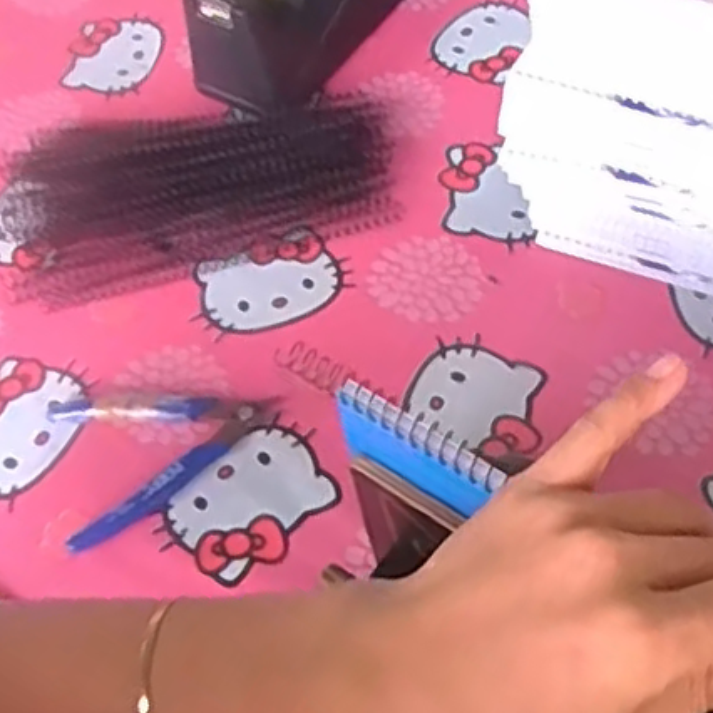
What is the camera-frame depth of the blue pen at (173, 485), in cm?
49.7
